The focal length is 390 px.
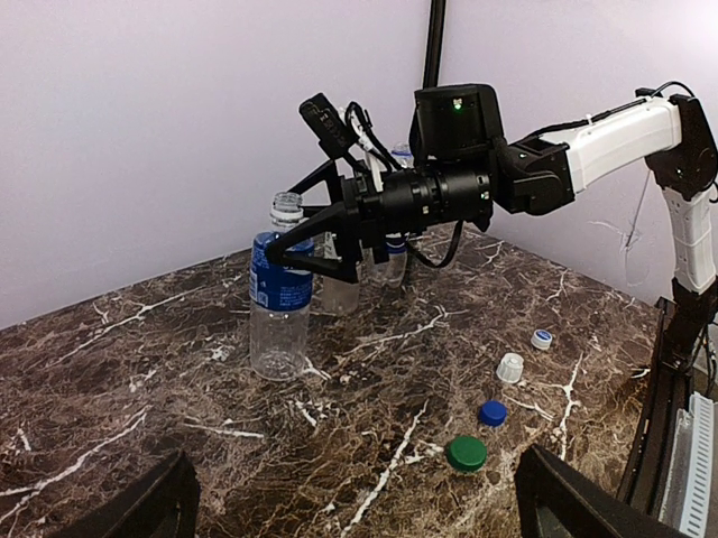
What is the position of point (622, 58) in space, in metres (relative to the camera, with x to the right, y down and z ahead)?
(0.597, -0.463, 0.606)

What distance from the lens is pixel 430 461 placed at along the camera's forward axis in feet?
1.11

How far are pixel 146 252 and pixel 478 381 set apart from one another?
22.22 inches

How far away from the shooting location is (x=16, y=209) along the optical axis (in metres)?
0.41

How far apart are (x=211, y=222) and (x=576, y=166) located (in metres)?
0.60

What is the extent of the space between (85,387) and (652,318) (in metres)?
0.94

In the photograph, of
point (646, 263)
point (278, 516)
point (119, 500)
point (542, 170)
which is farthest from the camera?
point (646, 263)

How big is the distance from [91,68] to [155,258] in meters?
0.34

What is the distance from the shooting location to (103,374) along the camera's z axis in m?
0.39

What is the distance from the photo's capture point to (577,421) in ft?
1.24

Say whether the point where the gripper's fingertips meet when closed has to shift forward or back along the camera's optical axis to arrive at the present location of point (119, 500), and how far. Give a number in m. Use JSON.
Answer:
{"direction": "back", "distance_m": 0.030}

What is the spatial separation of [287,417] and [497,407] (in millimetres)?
229

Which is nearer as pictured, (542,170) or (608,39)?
(542,170)

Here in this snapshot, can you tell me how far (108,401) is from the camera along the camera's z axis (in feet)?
1.16

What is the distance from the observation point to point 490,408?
389 mm

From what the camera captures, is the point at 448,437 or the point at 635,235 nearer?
the point at 448,437

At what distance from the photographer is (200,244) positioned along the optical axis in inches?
26.82

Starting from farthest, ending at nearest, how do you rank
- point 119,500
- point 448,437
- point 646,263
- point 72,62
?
point 646,263, point 72,62, point 448,437, point 119,500

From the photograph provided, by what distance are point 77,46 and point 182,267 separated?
0.43 metres

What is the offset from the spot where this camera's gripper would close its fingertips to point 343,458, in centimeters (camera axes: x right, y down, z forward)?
(-0.8, 12.5, 24.4)

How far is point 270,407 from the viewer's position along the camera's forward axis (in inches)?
15.26

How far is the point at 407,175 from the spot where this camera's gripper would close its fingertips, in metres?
0.27

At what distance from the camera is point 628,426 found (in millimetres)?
364

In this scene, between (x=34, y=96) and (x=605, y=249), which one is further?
(x=605, y=249)

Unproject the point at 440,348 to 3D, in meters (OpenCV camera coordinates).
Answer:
(0.122, 0.104, 0.500)

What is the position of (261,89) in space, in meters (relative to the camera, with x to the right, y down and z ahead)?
(-0.163, -0.336, 0.649)

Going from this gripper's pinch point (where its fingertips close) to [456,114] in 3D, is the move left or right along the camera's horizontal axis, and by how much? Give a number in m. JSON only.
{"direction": "right", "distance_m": 0.082}
